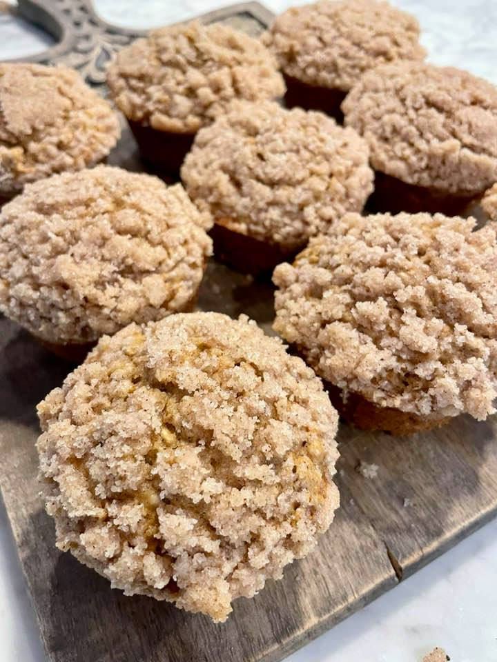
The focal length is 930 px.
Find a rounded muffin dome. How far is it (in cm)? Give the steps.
Position in the image: (190, 459)
Endpoints: (39, 455), (333, 461)
Span in pixels = sqrt((333 - 39)**2 + (461 - 455)**2) = 294 px
Actual span ~ 7.9 cm
Distance from the camera = focal length * actual span / span in pixels = 930 * 7.9 / 294 = 25.0 cm
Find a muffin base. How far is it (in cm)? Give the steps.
Position in the image: (378, 415)
Endpoints: (331, 401), (442, 425)
Span in pixels = sqrt((442 - 331)**2 + (425 - 401)**2) = 114 px
Actual span ~ 3.7 cm
Distance from the camera = focal length * actual span / span in pixels = 930 * 3.7 / 114 = 30.2 cm
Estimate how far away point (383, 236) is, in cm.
29.9
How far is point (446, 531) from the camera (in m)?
0.29
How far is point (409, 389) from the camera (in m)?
0.28
